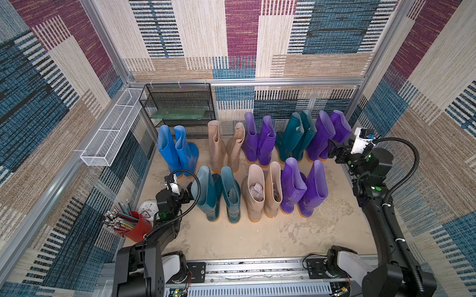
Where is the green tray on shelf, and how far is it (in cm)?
(163, 113), 99.7 cm
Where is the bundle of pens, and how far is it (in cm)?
(118, 219), 69.5 cm
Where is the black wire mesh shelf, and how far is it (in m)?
(191, 106), 1.096 m
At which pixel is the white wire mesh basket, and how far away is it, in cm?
(104, 145), 73.0 cm
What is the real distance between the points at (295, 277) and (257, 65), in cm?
94.1
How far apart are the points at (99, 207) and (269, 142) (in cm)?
77.0
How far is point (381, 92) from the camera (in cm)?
87.3
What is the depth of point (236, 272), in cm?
76.3
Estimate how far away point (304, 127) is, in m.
0.895
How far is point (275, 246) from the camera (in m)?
0.818
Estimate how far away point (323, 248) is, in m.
0.806
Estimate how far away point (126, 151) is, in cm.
94.5
